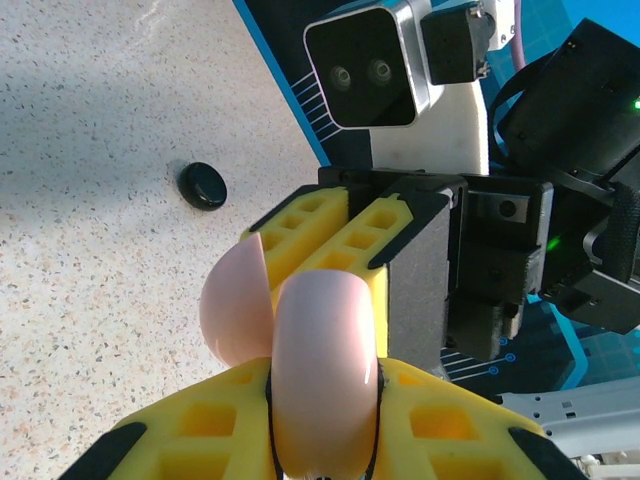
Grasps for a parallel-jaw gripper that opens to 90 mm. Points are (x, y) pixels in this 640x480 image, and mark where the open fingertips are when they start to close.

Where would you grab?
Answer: [[176, 159], [220, 219]]

